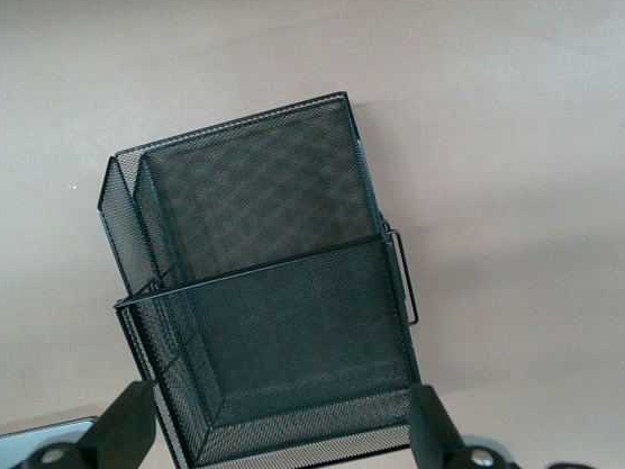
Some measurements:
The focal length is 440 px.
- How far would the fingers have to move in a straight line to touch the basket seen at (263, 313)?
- 37.7 cm
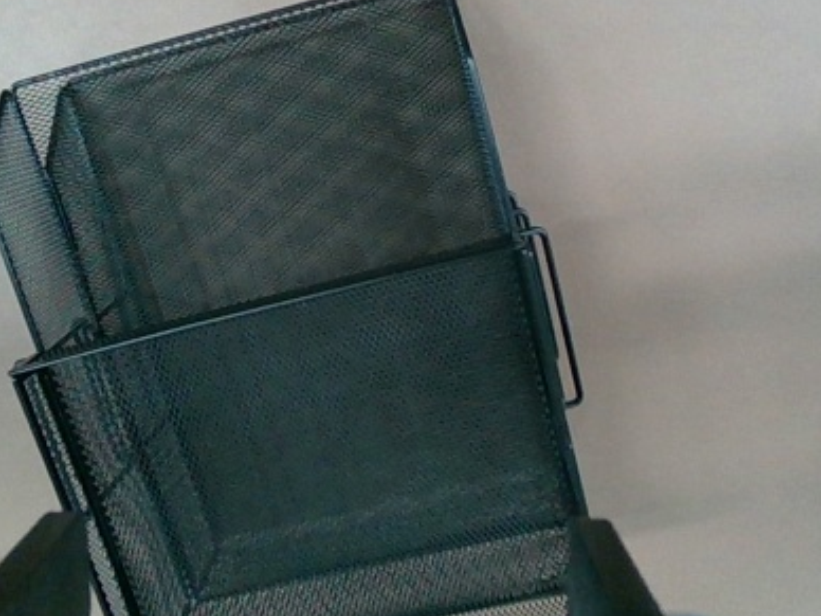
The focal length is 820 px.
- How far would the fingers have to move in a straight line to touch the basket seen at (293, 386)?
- 37.7 cm
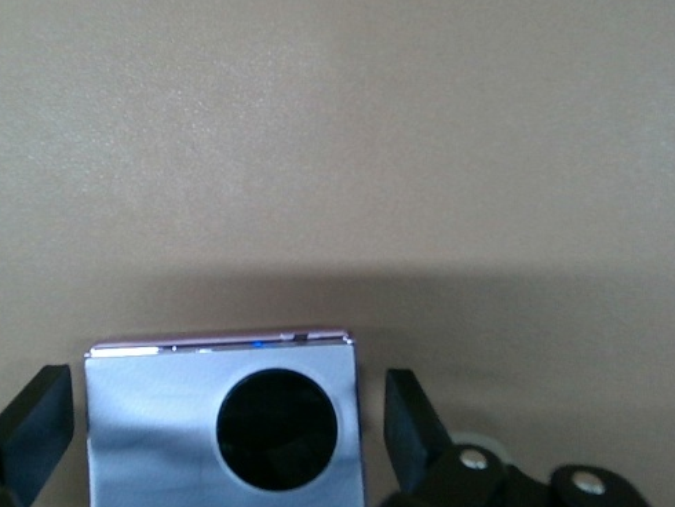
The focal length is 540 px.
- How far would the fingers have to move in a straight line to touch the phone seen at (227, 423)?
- 2.0 cm
